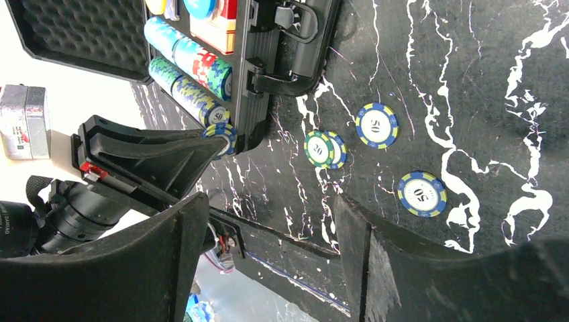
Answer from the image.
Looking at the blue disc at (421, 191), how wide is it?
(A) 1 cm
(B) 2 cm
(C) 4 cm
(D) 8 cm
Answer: C
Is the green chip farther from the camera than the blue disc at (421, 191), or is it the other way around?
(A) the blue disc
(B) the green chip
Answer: B
